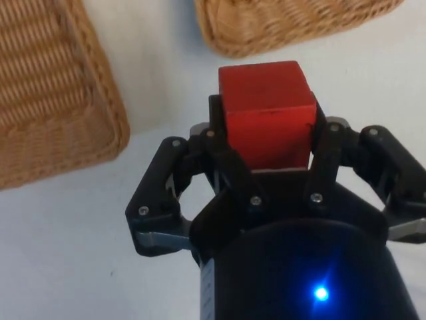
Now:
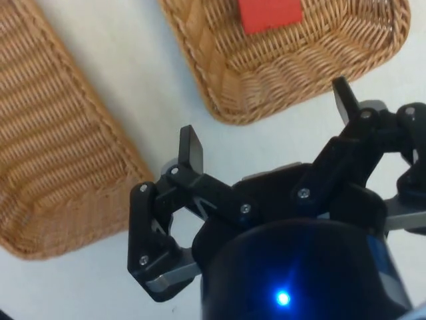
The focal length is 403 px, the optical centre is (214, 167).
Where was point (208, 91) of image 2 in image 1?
[207, 9]
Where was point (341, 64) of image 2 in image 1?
[342, 8]
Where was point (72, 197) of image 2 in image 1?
[17, 125]
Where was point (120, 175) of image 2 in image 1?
[78, 105]
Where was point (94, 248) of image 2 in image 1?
[32, 191]
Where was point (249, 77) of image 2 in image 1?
[245, 7]
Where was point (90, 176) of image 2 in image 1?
[43, 101]
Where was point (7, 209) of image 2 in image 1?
out of view
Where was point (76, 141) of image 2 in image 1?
[32, 55]
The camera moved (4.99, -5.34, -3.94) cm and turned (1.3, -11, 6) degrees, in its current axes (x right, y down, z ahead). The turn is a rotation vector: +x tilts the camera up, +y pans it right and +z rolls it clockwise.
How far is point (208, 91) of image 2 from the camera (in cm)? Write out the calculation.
In image 1: (207, 9)
Lens distortion: small
Without the rotation = (207, 9) rotated by (-1.3, 11, -6) degrees = (268, 15)
Parallax in y = 15 - 91 = -76 px
Pixels from centre = 15 - 167 = -152 px
Depth = (focal length * move down - pixels from centre * move ahead) / parallax = (403 * (-5.34) - (-152) * (-3.94)) / (-76) = (-2152.02 - 598.88) / (-76) = -2750.9 / (-76) = 36.2 cm
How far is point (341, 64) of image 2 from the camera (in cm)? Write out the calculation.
In image 1: (342, 8)
Lens distortion: small
Without the rotation = (342, 8) rotated by (-1.3, 11, -6) degrees = (413, -11)
Parallax in y = -11 - 64 = -75 px
Pixels from centre = -11 - 167 = -178 px
Depth = (focal length * move down - pixels from centre * move ahead) / parallax = (403 * (-5.34) - (-178) * (-3.94)) / (-75) = (-2152.02 - 701.32) / (-75) = -2853.34 / (-75) = 38.0 cm
